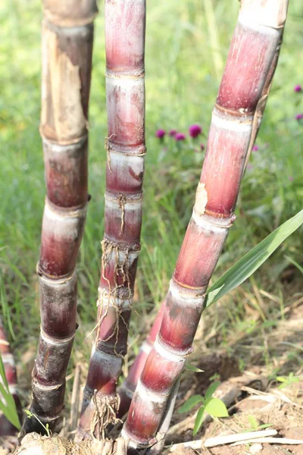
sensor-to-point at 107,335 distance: 86 cm
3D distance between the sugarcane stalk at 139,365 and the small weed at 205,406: 8 cm
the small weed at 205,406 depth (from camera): 87 cm
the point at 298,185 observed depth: 117 cm
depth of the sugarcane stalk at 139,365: 89 cm
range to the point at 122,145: 79 cm
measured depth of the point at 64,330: 78 cm
